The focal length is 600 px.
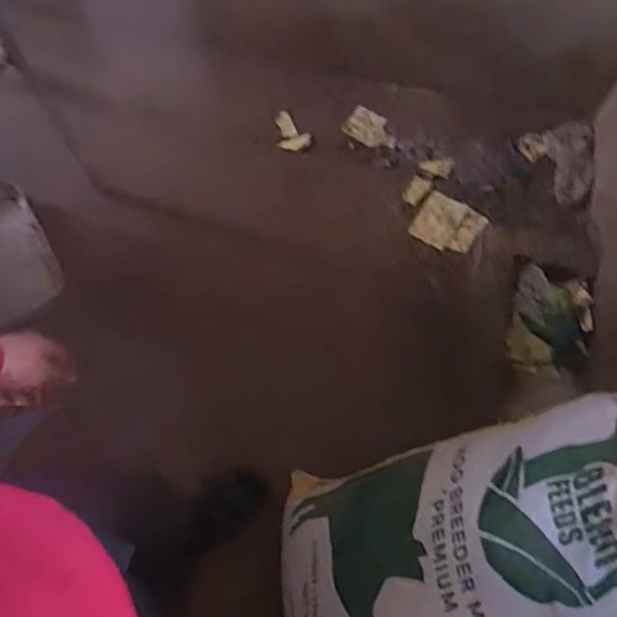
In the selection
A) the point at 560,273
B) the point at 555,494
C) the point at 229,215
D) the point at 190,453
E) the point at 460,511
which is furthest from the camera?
the point at 229,215

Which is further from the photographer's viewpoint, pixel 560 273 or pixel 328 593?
pixel 560 273

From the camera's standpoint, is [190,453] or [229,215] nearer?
[190,453]

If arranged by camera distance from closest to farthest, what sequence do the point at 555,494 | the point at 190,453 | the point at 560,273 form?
the point at 555,494 < the point at 560,273 < the point at 190,453

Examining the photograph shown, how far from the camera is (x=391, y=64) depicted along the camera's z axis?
1762 mm

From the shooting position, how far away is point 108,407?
1.682 m

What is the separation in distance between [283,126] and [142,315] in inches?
26.51

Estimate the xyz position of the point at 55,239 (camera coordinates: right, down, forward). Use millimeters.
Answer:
(-687, -189, 1692)

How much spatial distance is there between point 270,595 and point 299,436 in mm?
382

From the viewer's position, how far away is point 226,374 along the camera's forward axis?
5.575 feet

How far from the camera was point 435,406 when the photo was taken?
4.897 feet

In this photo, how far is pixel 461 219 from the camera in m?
1.579

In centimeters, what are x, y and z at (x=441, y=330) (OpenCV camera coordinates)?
(34.7, 5.8, 155.5)

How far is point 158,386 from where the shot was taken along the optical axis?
5.585 ft

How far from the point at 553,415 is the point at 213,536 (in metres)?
0.908

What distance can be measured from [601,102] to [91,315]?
1.494 m

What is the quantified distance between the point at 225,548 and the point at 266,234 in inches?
33.64

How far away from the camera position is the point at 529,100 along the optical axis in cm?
165.9

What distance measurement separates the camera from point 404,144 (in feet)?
5.672

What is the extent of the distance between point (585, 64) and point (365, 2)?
62.1 centimetres

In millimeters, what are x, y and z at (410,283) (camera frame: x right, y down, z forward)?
(278, -69, 1626)

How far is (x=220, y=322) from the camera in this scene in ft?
5.751

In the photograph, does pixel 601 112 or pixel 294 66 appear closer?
pixel 601 112
